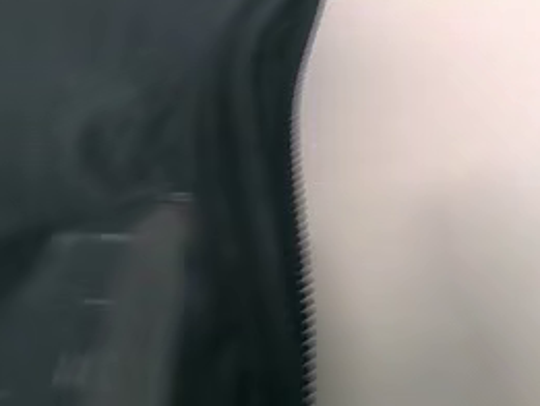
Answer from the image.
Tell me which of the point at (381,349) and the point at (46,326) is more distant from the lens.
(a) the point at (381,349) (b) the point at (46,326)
a

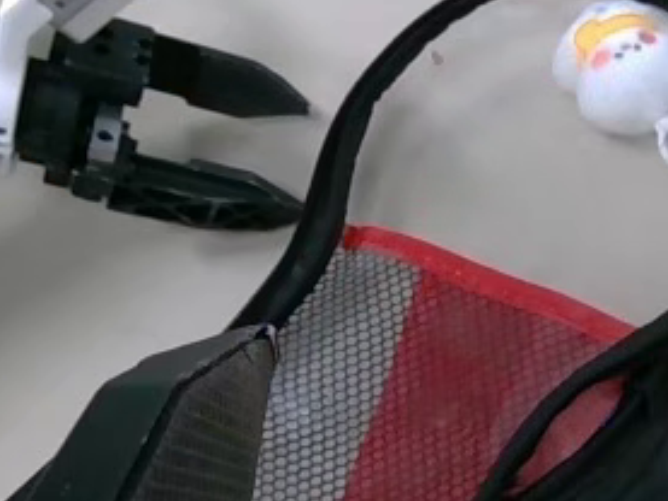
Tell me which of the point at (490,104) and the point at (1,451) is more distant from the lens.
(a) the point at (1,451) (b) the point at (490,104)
b

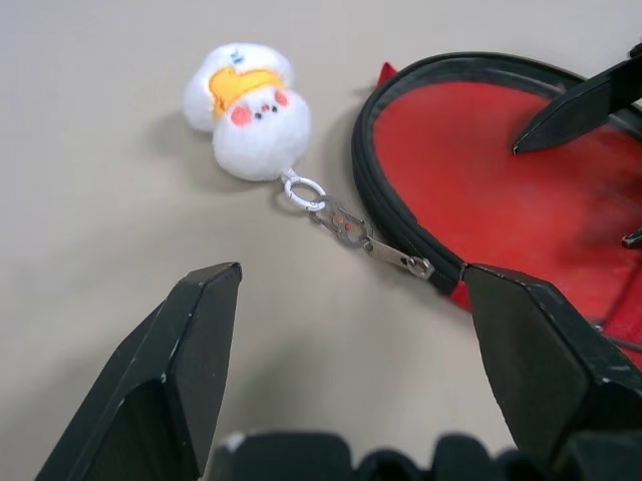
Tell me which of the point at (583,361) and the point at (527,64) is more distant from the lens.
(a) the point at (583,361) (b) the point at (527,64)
b

